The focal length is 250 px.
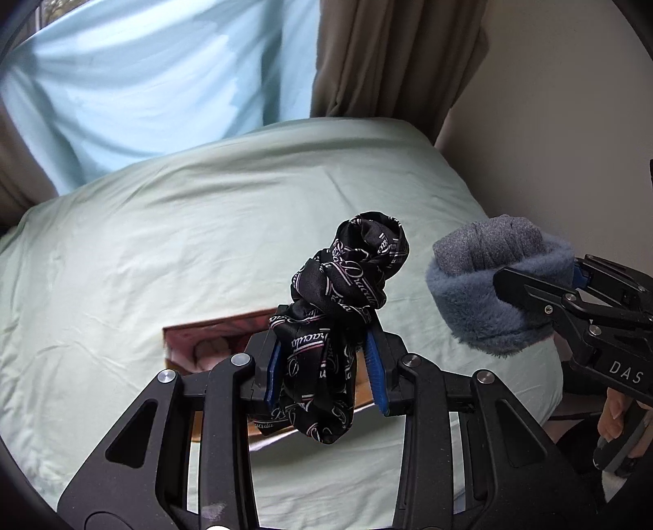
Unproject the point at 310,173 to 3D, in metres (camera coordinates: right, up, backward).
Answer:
(-0.039, 0.188, -0.595)

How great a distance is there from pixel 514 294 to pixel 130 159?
112.1 cm

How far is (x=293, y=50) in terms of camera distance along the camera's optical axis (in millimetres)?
646

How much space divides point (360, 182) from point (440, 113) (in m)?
0.522

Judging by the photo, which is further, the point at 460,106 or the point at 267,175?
the point at 460,106

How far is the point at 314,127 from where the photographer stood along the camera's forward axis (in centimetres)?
63.3

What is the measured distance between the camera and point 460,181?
2.133 feet

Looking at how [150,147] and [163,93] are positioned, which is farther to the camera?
[150,147]

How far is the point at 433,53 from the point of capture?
23.85 inches

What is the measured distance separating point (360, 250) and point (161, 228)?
537 mm

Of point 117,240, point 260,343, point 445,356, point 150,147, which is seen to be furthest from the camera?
point 150,147

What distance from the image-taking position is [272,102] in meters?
0.811

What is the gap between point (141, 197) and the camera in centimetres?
49.6

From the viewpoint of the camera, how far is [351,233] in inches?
4.34

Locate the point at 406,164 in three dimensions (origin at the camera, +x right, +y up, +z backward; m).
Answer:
(0.223, 0.239, -0.648)

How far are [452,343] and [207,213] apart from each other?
0.572 metres

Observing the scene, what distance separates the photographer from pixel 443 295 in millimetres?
135

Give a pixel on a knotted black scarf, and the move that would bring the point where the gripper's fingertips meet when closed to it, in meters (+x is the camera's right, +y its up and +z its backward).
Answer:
[347,285], offset (0.008, 0.021, 0.036)

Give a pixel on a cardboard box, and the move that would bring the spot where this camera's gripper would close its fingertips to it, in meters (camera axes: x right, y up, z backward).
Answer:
[184,347], offset (-0.222, -0.116, -0.196)

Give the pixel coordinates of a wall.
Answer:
(571, 122)
